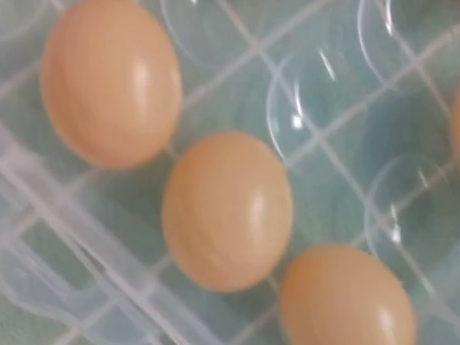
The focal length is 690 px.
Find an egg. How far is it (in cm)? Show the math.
Location: (112, 73)
Edges: (41, 81), (181, 81)
Apparent size = 181 - 41 = 140 px
Actual size ≈ 4.2 cm
Distance from the camera = focal length × actual size / apparent size = 690 × 4.2 / 140 = 20.7 cm
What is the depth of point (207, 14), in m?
0.251
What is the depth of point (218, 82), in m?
0.253
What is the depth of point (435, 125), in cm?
26.7
